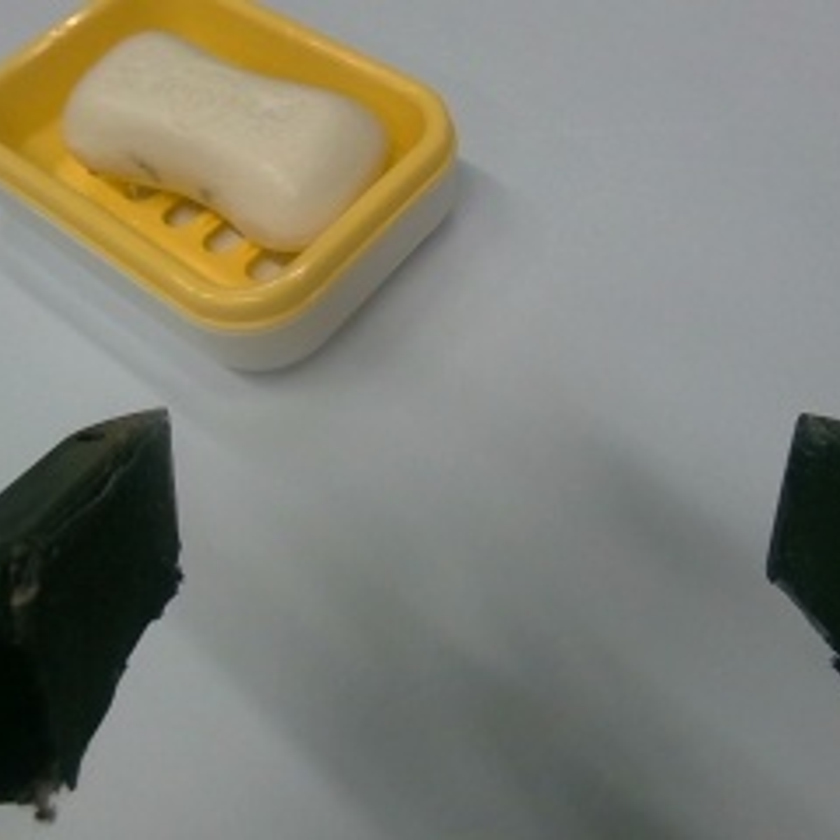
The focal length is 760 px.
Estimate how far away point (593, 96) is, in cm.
26.3
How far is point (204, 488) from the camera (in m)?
0.199
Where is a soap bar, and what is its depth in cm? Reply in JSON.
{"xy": [236, 138], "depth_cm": 19.9}
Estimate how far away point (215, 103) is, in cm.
20.4
